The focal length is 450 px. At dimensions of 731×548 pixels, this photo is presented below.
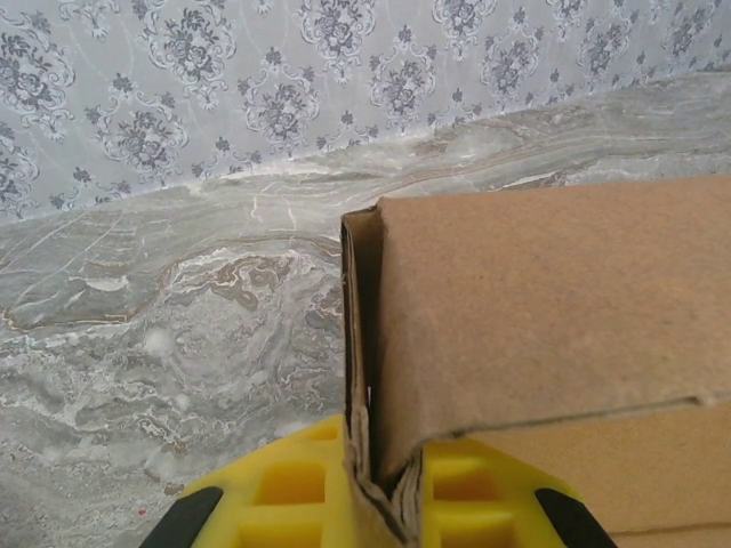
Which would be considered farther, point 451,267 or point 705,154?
point 705,154

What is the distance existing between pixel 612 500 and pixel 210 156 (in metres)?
0.378

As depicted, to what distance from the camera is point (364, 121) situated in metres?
0.427

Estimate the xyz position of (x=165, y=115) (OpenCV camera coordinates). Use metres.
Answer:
(-0.166, -0.128, 0.359)

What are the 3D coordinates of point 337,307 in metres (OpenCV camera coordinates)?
(-0.020, 0.020, 0.273)

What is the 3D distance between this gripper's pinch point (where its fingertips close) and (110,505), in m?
0.170

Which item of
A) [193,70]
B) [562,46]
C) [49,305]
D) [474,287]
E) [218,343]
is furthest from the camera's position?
[562,46]

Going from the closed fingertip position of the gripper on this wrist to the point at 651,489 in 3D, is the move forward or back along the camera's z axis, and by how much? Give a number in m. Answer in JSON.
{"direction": "forward", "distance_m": 0.073}

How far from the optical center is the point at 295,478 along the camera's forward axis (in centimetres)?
7.1

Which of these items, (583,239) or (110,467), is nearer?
(583,239)

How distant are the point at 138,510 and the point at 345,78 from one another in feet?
1.145

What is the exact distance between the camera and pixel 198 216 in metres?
0.344

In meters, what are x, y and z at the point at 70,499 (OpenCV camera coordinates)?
(-0.135, 0.101, 0.199)

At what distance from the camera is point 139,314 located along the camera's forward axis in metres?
0.276

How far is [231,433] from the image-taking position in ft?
0.717

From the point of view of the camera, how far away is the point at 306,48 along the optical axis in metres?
0.365

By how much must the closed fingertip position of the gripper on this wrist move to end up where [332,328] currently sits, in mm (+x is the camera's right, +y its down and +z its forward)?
(-24, -4, 169)

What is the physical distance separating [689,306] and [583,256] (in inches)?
0.68

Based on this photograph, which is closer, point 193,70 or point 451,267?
point 451,267

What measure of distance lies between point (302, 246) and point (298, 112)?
15.0cm

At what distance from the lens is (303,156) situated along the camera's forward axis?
0.402 m

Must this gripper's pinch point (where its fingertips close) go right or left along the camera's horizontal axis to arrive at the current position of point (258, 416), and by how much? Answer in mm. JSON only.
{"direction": "left", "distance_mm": 58}

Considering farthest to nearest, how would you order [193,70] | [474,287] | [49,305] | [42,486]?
[193,70] > [49,305] > [42,486] > [474,287]

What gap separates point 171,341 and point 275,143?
22.1cm

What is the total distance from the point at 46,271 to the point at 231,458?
207mm

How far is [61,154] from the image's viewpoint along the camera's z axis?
35.0cm

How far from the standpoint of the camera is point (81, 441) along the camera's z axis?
21.8 cm
